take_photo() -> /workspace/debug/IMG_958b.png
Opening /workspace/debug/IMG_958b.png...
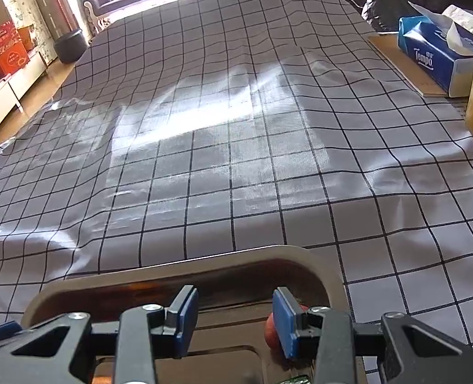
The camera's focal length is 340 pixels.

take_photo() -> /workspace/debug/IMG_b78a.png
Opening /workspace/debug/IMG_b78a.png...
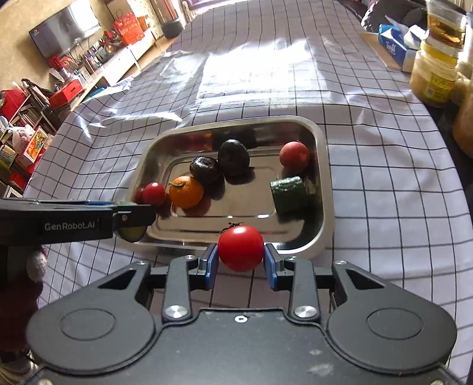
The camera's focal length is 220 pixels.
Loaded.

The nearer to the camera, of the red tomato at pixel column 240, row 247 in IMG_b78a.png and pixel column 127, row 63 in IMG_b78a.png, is the red tomato at pixel column 240, row 247 in IMG_b78a.png.
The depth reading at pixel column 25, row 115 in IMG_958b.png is 2.634 m.
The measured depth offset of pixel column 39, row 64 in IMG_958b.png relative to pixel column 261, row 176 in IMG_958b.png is 2.793 m.
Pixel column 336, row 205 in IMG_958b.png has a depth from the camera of 0.272 m.
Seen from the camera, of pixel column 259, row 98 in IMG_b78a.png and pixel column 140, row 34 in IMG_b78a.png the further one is pixel column 140, row 34 in IMG_b78a.png.
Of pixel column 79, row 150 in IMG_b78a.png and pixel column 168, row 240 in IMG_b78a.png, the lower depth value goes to pixel column 168, row 240 in IMG_b78a.png.
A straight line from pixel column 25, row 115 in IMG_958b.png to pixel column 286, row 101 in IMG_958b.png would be 3.053 m long.
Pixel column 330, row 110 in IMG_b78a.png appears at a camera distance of 0.288 m.
